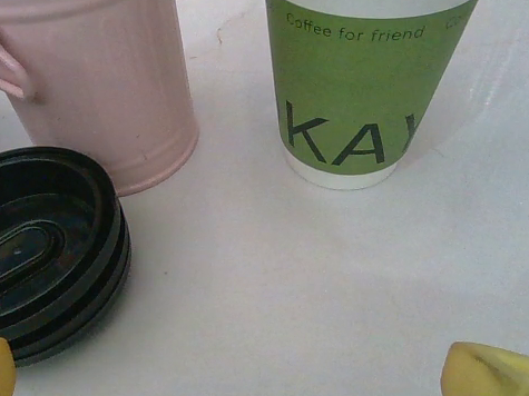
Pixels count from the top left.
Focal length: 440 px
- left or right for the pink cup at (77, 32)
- I'd say left.
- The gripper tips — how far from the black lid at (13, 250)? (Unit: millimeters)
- That's about 124 mm.
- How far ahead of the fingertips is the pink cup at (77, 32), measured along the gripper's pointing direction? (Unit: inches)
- About 4.1 in, forward only.
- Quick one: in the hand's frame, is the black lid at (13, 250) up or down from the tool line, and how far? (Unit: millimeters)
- It's 25 mm down in the gripper's frame.
